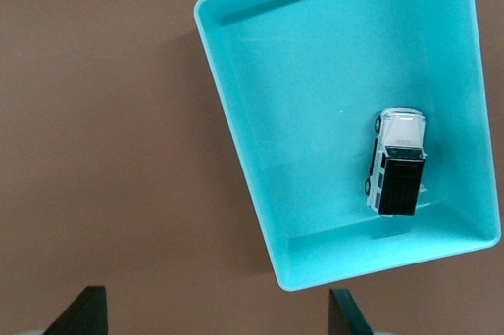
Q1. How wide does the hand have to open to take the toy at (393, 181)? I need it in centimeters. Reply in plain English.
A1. In reality, the toy at (393, 181) is 5.9cm wide.

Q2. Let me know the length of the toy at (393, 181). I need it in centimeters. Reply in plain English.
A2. The overall length of the toy at (393, 181) works out to 12.8cm.

